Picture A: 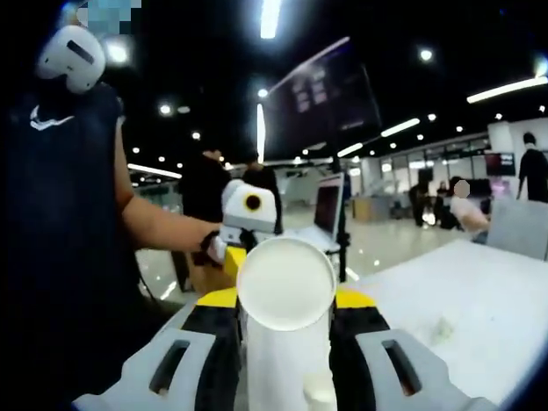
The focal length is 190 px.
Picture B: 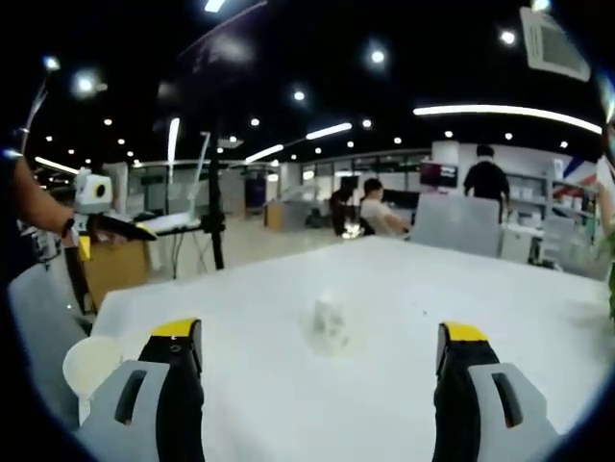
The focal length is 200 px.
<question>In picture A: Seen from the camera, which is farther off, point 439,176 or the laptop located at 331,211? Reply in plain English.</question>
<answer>Comparing the laptop located at 331,211 and point 439,176, the more distant object is point 439,176.</answer>
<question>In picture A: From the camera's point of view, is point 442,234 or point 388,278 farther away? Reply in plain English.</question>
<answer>Depth comparison of point 388,278 and point 442,234: the farther is point 442,234.</answer>
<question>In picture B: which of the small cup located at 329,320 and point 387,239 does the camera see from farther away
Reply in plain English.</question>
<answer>Checking the small cup located at 329,320 against point 387,239, the farther from the camera turns out to be point 387,239.</answer>
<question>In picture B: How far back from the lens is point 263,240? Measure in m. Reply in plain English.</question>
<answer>Point 263,240 is at a depth of 4.33 m.</answer>
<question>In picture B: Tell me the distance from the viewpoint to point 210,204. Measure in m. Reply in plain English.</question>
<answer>Point 210,204 lies at roughly 0.64 m from the camera.</answer>
